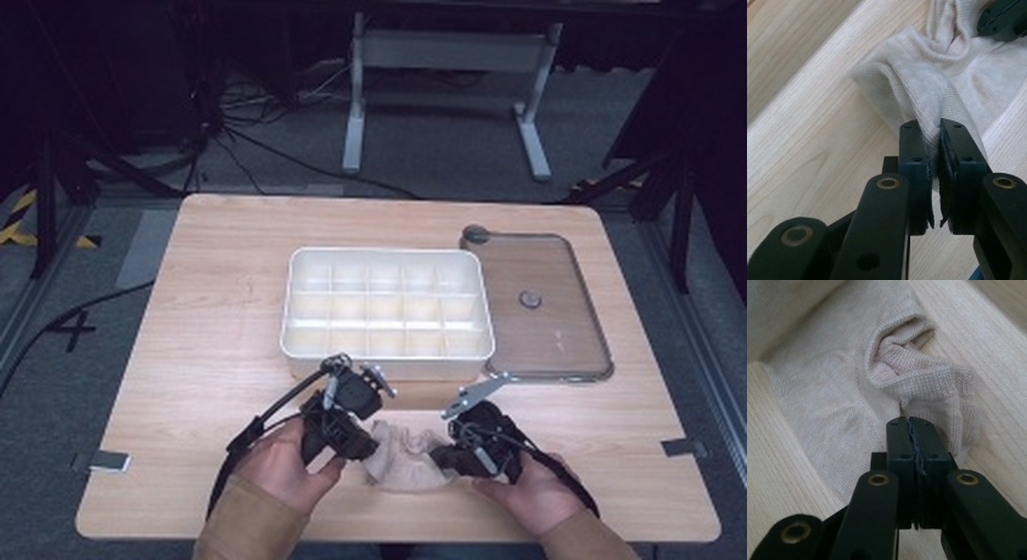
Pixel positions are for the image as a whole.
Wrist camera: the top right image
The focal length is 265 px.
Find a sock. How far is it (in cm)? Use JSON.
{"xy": [939, 78], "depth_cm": 12.7}
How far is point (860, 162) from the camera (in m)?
0.164
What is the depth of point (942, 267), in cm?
17.4
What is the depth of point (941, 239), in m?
0.174
